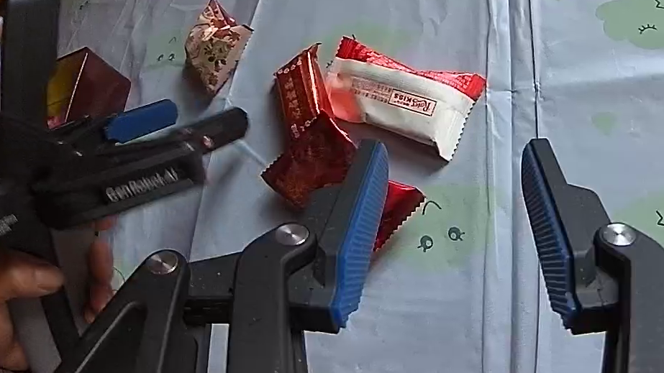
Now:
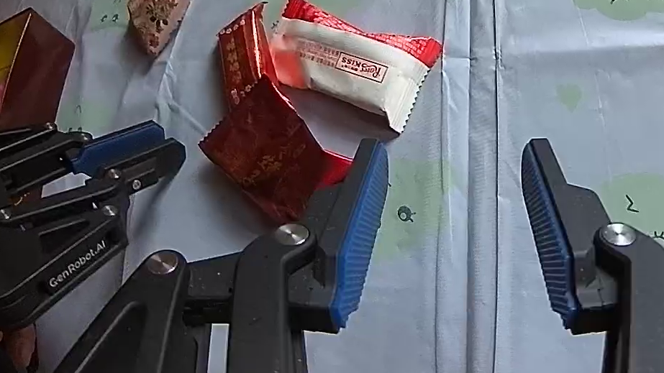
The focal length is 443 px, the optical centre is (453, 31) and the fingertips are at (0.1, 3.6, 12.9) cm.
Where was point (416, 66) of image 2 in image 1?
[462, 100]
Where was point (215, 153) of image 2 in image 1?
[278, 183]
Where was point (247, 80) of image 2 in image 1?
[306, 116]
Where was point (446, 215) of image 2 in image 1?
[492, 234]
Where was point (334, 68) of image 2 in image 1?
[387, 104]
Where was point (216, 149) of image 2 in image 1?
[278, 179]
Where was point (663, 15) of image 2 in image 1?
out of view
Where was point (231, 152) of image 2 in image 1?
[292, 181]
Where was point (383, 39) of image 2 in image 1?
[431, 76]
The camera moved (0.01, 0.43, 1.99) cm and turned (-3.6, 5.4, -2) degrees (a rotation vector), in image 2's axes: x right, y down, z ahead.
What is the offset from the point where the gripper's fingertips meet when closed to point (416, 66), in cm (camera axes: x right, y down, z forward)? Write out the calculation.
In image 1: (462, 100)
Lens distortion: small
With the camera's turn undone = (462, 100) rotated by (3.6, -5.4, 2) degrees = (418, 71)
Disparity in y = 71 − 66 = 5 px, too small to triangulate
Estimated depth ≈ 20.5 cm
Right of the camera = (x − centre x) × depth / focal length = (416 − 453) × 20.5 / 443 = -1.7 cm
Down from the camera = (y − centre y) × depth / focal length = (66 − 31) × 20.5 / 443 = 1.6 cm
Offset = (right, down, depth) − fingertips = (-1.7, 1.6, 20.5) − (0.1, 3.6, 12.9) = (-1.8, -2.0, 7.6) cm
Would closing now pinch that exact spot? no
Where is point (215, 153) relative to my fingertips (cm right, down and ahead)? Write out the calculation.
In image 1: (278, 183)
Lens distortion: too large to triangulate
Estimated depth ≈ 18.1 cm
Right of the camera ≈ -11.2 cm
Down from the camera ≈ 5.7 cm
Offset = (right, down, depth) − fingertips = (-11.2, 5.7, 18.1) − (0.1, 3.6, 12.9) = (-11.3, 2.1, 5.2) cm
Would closing now pinch that exact spot? no
